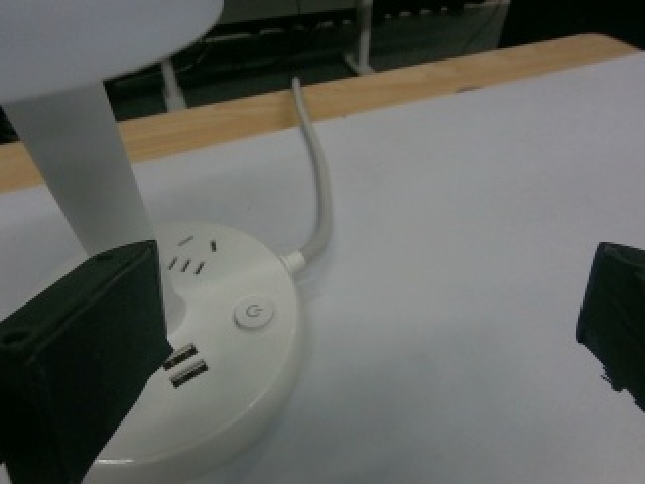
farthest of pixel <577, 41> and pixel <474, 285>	Pixel <577, 41>.
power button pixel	<252, 313>
